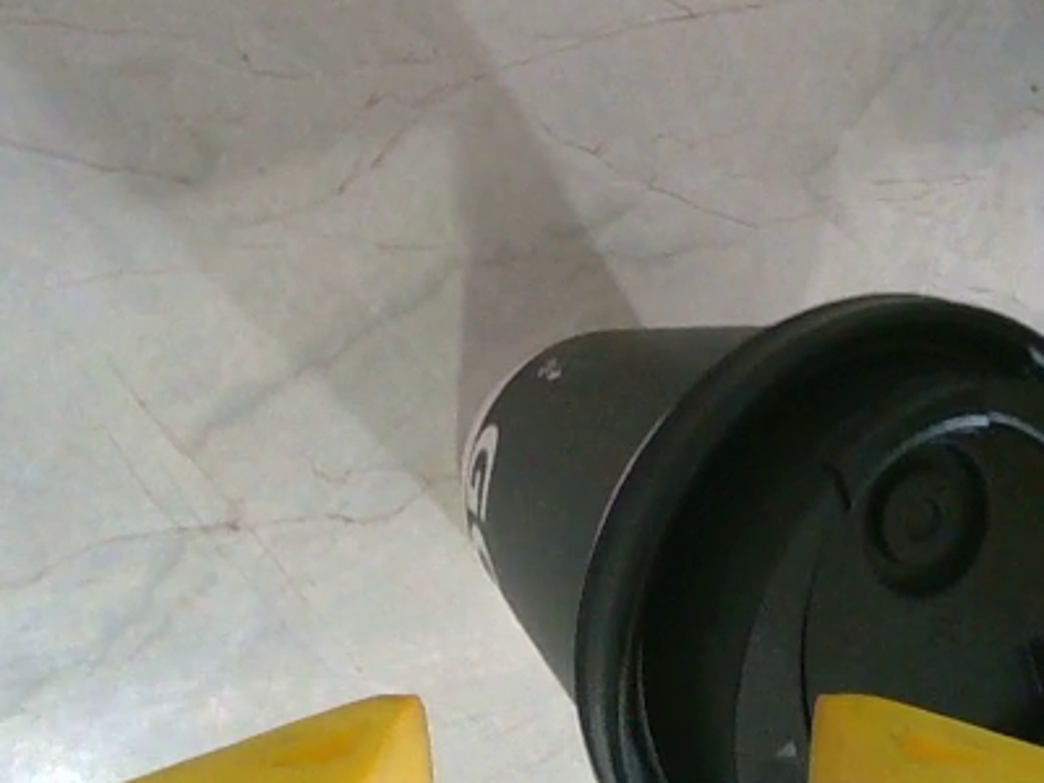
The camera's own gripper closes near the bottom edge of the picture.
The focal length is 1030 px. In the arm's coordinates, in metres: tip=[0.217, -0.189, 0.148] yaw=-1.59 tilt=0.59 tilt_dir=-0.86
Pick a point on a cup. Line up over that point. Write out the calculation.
Cup: pixel (575, 463)
Going straight down, the gripper lands at: (329, 494)
Offset right in the picture ≈ 0.019 m
Offset up in the picture ≈ 0.018 m
Picture right, in the arm's axes = (cos(yaw), sin(yaw)) = (cos(-1.59), sin(-1.59)) = (-0.019, -1.000)
Picture up, in the arm's axes = (-sin(yaw), cos(yaw)) = (1.000, -0.019)
Move = offset right × picture right + offset up × picture up = 0.019 × (-0.019, -1.000) + 0.018 × (1.000, -0.019) = (0.018, -0.019) m
Goal = tip + move = (0.217, -0.189) + (0.018, -0.019) = (0.235, -0.208) m
Distance to move = √(0.018² + (-0.019)²) = 0.026 m
Lined up already (within 0.02 m)? 0.026 ≥ 0.02, so no
